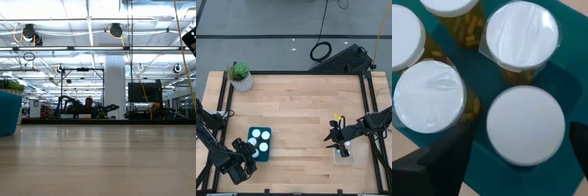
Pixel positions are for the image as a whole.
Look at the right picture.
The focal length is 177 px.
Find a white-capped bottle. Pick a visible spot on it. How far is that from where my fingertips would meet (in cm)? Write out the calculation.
Where the fingertips would meet: at (522, 130), depth ≈ 11.0 cm
White-capped bottle: at (525, 124), depth ≈ 9.8 cm
Ahead = object depth - fingertip depth = 9.8 - 11.0 = -1.2 cm
Right of the fingertips ≈ 0.1 cm
Down from the fingertips ≈ -0.5 cm
Straight-line distance = sqrt(ahead^2 + right^2 + down^2) = sqrt((-1.2)^2 + 0.1^2 + (-0.5)^2) = 1.3 cm
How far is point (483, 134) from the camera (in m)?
0.168
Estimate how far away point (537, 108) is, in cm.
9.9
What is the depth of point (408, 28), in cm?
11.1
